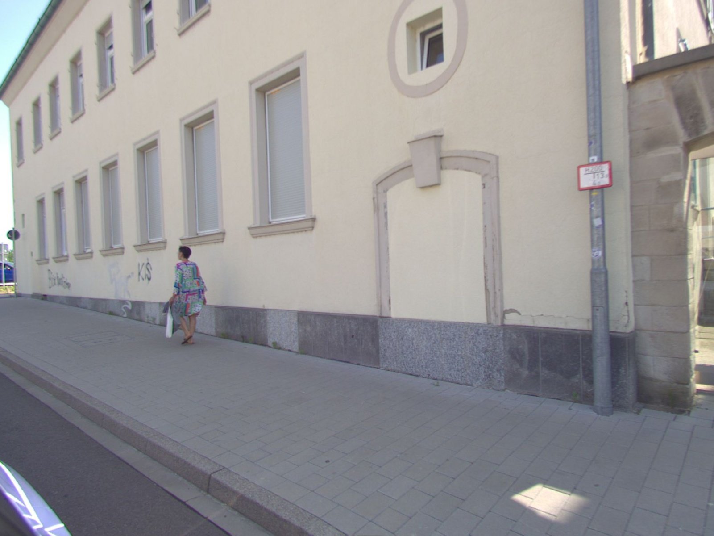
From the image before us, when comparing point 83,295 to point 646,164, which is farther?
point 83,295

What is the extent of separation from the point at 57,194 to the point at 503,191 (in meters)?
16.4

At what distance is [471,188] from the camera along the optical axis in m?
4.54

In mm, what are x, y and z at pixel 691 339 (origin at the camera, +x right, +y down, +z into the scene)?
(2653, 550, 3447)

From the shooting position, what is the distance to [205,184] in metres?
8.74

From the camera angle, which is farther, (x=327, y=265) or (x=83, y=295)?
(x=83, y=295)

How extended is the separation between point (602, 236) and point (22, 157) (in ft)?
75.5

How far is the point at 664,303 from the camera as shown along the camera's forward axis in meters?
3.59

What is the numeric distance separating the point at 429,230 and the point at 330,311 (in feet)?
6.38

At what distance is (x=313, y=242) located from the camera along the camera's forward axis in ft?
20.6

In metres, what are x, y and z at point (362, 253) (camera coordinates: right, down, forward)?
(0.08, -0.17, 5.63)

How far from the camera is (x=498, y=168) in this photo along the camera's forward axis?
4.29 metres

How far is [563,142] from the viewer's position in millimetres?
3909

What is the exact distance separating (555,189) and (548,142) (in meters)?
0.42

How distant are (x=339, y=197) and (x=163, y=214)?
535cm

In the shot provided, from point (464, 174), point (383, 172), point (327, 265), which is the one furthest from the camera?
point (327, 265)

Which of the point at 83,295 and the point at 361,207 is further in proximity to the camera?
the point at 83,295

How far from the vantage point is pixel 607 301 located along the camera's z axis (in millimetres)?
3566

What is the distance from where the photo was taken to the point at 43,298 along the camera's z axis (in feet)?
56.1

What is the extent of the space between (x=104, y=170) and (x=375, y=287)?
10137 millimetres

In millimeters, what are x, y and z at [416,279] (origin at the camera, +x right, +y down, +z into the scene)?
(680, 127, 5058)

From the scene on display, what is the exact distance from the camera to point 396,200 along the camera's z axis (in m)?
5.24

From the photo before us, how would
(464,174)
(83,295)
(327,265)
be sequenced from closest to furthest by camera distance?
(464,174)
(327,265)
(83,295)
